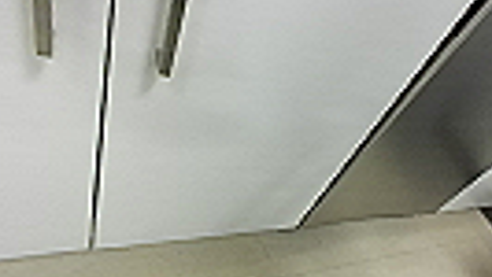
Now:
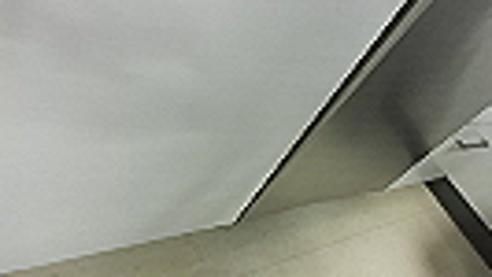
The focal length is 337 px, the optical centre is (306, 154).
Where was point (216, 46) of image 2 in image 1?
[297, 78]
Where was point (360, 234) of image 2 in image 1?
[411, 251]
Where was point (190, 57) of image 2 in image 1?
[279, 86]
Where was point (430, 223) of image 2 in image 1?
[486, 249]
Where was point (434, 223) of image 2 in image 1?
[490, 249]
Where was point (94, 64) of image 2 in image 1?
[220, 91]
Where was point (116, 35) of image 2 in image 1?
[236, 72]
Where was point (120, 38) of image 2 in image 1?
[238, 74]
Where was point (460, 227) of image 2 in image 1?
out of view
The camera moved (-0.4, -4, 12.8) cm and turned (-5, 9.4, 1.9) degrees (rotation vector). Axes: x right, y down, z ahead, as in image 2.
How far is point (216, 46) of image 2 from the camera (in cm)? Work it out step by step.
In image 1: (297, 78)
Lens distortion: small
Without the rotation = (297, 78) rotated by (5, -9.4, -1.9) degrees = (237, 46)
Parallax in x = 237 - 216 = 21 px
Pixels from centre = 237 - 306 = -69 px
Depth = (focal length * move right - pixels from centre * move ahead) / parallax = (337 * (-0.4) - (-69) * 12.8) / 21 = (-134.8 - (-883.2)) / 21 = 748.4 / 21 = 35.6 cm
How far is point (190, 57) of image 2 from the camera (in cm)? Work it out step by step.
In image 1: (279, 86)
Lens distortion: small
Without the rotation = (279, 86) rotated by (5, -9.4, -1.9) degrees = (218, 54)
Parallax in x = 218 - 190 = 28 px
Pixels from centre = 218 - 306 = -88 px
Depth = (focal length * move right - pixels from centre * move ahead) / parallax = (337 * (-0.4) - (-88) * 12.8) / 28 = (-134.8 - (-1126.4)) / 28 = 991.6 / 28 = 35.4 cm
